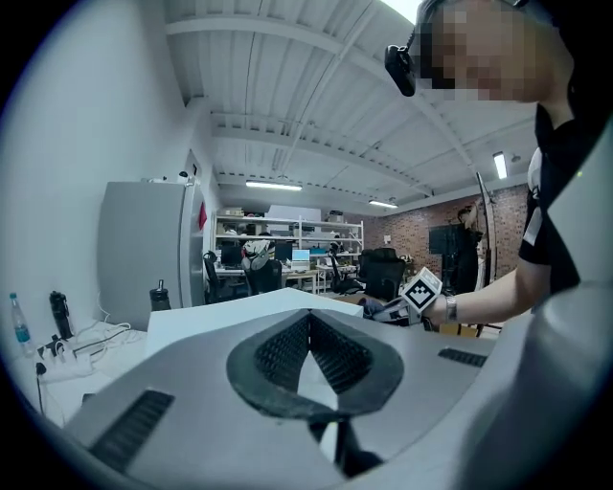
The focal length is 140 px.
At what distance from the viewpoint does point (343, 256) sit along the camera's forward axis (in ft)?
13.909

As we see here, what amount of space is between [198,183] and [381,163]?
3.196 meters

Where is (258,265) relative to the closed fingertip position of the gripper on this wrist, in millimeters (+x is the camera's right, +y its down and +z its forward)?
(-495, 202, 1285)

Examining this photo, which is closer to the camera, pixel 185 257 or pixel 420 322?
pixel 420 322

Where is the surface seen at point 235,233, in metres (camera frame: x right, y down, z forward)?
(-1.611, -0.138, 3.060)

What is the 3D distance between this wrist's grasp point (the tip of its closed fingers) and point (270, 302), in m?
0.336

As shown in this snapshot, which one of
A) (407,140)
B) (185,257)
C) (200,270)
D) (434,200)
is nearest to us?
(185,257)

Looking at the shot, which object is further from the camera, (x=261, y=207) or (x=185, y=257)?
(x=261, y=207)

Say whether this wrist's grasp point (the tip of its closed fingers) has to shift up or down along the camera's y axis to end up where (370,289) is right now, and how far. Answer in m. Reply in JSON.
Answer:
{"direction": "down", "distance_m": 0.601}

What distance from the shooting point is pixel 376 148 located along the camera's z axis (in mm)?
2168

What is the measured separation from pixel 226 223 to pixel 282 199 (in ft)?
5.136

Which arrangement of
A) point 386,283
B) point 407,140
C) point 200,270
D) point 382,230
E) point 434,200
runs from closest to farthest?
point 200,270 < point 386,283 < point 407,140 < point 434,200 < point 382,230

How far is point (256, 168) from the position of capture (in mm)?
2947

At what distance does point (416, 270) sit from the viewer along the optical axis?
392.0cm

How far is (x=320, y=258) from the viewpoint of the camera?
3.682 metres

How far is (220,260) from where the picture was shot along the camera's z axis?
2676mm

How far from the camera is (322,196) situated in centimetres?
420.5

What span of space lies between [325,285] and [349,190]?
279.4 centimetres

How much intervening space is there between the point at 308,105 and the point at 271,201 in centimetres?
261.9

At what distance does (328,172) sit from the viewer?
10.343 feet

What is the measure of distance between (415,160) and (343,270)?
2898 mm

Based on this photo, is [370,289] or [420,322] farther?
[370,289]

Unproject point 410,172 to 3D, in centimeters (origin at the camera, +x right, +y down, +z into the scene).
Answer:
(238.7, -155.9, 275.2)

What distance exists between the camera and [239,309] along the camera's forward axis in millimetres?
334

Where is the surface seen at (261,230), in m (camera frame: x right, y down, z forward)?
(-1.113, -0.248, 3.494)

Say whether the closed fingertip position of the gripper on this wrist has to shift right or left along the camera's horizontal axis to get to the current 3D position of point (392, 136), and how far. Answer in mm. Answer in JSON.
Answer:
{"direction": "right", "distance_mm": 1334}

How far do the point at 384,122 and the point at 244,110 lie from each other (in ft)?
6.232
